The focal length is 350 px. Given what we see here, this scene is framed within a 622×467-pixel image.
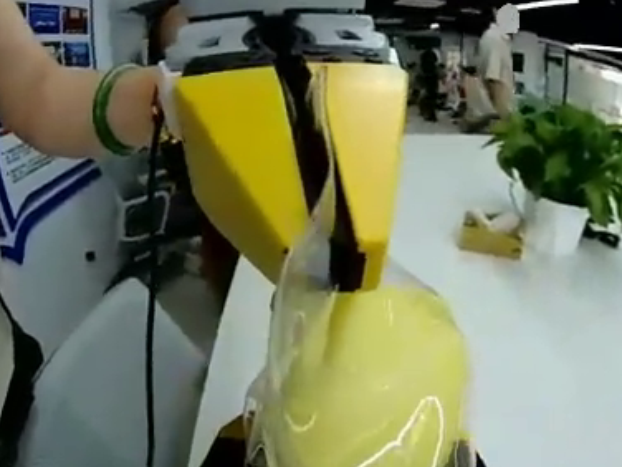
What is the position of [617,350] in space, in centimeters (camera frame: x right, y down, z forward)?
(46.5, 17.3, 35.6)

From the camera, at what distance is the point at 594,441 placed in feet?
0.819

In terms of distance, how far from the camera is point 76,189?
1.632 metres

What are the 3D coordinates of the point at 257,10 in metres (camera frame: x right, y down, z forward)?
(-0.025, -0.096, 0.127)

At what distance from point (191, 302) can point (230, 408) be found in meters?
1.582

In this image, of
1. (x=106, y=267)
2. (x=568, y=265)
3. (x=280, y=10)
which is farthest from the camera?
(x=106, y=267)

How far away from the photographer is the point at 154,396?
1.180 feet

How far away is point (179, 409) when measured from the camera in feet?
1.246

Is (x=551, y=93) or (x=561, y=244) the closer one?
(x=561, y=244)

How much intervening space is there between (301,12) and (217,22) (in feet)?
0.118

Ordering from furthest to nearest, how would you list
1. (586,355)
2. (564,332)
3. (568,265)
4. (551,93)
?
(551,93), (568,265), (564,332), (586,355)

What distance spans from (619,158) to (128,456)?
872 mm

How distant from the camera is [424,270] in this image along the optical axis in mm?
614

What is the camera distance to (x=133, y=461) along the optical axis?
0.294m

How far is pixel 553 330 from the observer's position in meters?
0.428

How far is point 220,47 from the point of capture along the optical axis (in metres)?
0.105

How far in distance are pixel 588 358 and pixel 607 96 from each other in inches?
231.51

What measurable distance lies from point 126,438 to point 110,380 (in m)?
0.069

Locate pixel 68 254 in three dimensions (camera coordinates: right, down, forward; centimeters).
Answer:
(-131.3, 9.0, 155.4)

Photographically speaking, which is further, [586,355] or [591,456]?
[586,355]

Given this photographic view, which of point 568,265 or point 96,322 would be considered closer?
point 96,322

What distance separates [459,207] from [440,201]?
0.212ft

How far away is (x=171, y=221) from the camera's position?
1.888 m
